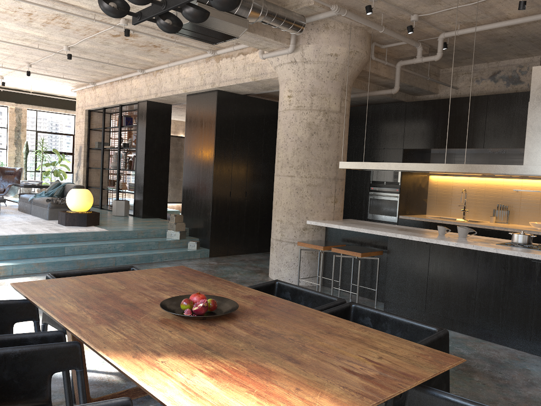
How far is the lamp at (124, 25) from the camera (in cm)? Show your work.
Endpoints: (122, 18), (126, 37)
True size ≈ 27.9 cm
Apparent size = sqrt((126 - 122)^2 + (37 - 18)^2) = 19 px
Focal length ≈ 470 px
Distance = focal length * true size / apparent size = 470 * 27.9 / 19 = 690.2 cm
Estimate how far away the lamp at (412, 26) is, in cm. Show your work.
Endpoints: (415, 14), (409, 34)
True size ≈ 28.9 cm
Apparent size = sqrt((415 - 409)^2 + (34 - 14)^2) = 21 px
Distance = focal length * true size / apparent size = 470 * 28.9 / 21 = 646.8 cm
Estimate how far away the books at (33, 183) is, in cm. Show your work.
Endpoints: (20, 183), (42, 183)
True size ≈ 50.9 cm
Apparent size = 42 - 20 = 22 px
Distance = focal length * true size / apparent size = 470 * 50.9 / 22 = 1087.4 cm
